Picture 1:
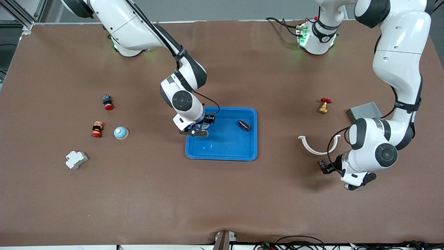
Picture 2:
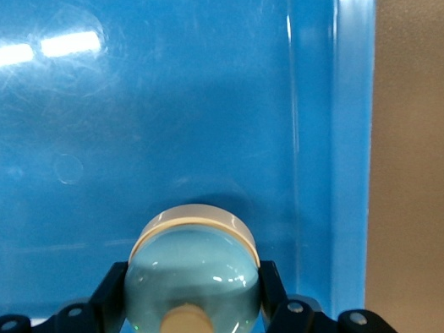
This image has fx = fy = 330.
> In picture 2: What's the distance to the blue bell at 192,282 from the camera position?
12.0 centimetres.
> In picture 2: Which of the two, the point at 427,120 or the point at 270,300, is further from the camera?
The point at 427,120.
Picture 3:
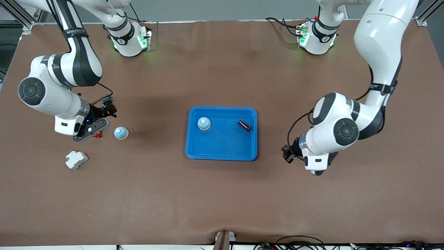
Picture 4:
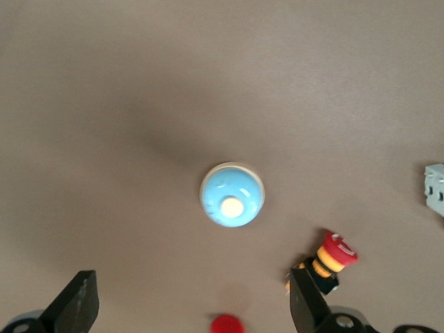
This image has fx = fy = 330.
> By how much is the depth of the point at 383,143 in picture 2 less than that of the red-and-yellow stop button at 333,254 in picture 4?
16.8 centimetres.
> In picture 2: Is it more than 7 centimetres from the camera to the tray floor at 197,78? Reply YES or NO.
YES.
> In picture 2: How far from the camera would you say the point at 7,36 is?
14.4 centimetres.
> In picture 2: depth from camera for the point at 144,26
13.9 centimetres.
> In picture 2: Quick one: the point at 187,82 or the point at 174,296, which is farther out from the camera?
The point at 187,82.
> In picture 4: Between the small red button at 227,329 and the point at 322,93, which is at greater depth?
The small red button at 227,329.
